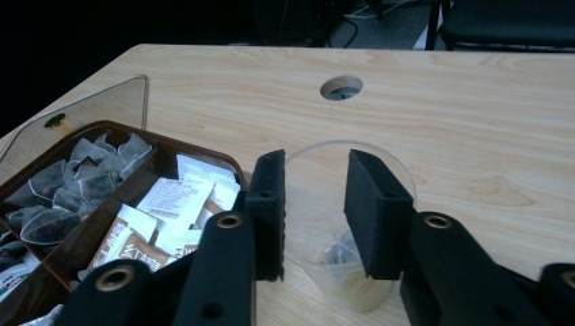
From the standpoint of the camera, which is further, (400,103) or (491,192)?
(400,103)

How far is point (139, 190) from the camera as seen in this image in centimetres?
26.0

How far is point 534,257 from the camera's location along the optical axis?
0.176 meters

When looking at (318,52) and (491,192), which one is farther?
(318,52)

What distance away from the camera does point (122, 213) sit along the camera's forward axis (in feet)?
0.804

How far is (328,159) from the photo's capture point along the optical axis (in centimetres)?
16.3

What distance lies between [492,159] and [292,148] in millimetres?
170

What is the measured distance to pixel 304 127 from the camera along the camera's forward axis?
316 mm

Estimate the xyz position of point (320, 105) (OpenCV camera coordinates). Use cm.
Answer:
(3.8, -6.5, 33.4)

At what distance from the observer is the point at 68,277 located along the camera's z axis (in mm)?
217

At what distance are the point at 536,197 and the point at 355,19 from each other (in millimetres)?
1896

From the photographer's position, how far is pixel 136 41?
122.9 centimetres

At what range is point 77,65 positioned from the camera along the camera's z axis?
3.351 feet

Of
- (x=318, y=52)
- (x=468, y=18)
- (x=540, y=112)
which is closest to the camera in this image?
(x=540, y=112)

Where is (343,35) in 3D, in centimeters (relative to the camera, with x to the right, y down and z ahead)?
(33.6, -74.9, 173.9)

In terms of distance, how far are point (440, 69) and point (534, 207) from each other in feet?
0.589

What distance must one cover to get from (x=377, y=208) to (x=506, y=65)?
1.025ft
